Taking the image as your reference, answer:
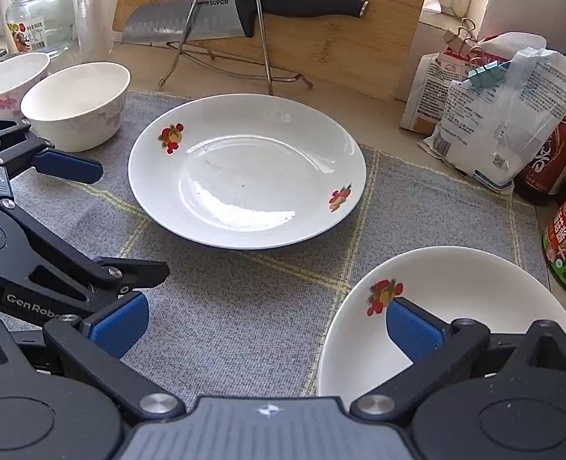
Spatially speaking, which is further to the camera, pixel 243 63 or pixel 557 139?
pixel 243 63

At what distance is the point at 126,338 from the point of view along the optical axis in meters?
0.109

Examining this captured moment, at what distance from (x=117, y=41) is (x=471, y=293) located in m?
0.561

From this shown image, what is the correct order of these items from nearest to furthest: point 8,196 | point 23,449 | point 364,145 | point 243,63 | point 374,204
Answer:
point 23,449 < point 8,196 < point 374,204 < point 364,145 < point 243,63

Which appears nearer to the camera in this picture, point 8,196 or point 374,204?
point 8,196

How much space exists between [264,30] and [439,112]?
195mm

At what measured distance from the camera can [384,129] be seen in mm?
371

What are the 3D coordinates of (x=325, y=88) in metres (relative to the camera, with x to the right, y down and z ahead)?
(0.052, -0.169, 0.416)

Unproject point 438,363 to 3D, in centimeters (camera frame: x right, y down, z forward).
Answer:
(3.3, 2.9, 7.0)

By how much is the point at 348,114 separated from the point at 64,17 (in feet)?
1.451

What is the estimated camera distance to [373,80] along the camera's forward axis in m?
0.305

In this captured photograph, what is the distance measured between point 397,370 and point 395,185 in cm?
16.6

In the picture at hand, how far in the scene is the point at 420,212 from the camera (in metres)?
0.291

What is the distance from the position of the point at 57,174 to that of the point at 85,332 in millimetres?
173

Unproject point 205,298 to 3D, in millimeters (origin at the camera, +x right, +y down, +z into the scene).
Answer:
(-48, 43, 223)

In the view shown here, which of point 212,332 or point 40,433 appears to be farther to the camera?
point 212,332

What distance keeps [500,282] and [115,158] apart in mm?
320

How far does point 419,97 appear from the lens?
0.344 metres

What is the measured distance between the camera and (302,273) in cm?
24.2

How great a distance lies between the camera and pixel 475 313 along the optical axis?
0.729ft

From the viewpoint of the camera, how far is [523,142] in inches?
10.77

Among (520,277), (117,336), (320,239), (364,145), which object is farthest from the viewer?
(364,145)

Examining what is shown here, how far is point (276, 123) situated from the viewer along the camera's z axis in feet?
1.058
